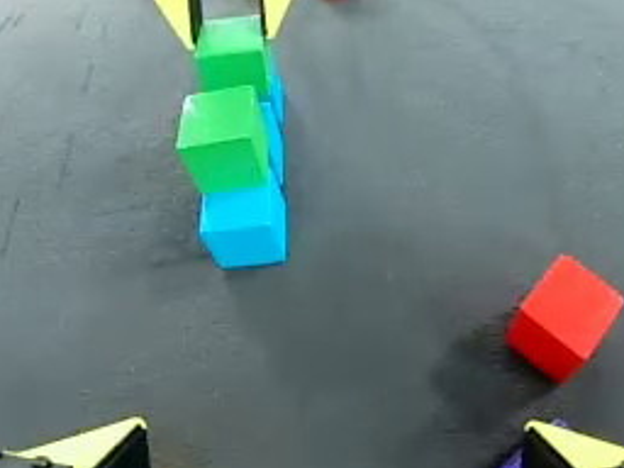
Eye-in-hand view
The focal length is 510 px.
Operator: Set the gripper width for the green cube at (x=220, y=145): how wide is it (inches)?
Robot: Approx. 1.3 inches
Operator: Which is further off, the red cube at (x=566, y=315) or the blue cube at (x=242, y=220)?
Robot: The blue cube
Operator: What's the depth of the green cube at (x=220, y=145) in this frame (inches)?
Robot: Approx. 7.3 inches
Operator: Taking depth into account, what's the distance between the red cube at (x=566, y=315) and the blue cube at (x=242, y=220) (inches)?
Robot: Approx. 5.0 inches
